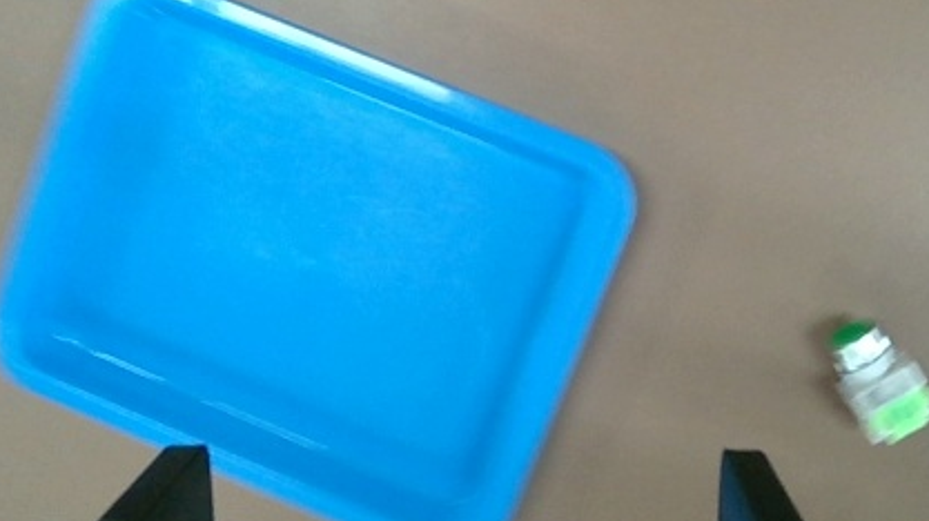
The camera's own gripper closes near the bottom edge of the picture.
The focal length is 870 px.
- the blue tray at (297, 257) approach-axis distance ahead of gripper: 14 inches
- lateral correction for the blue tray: left
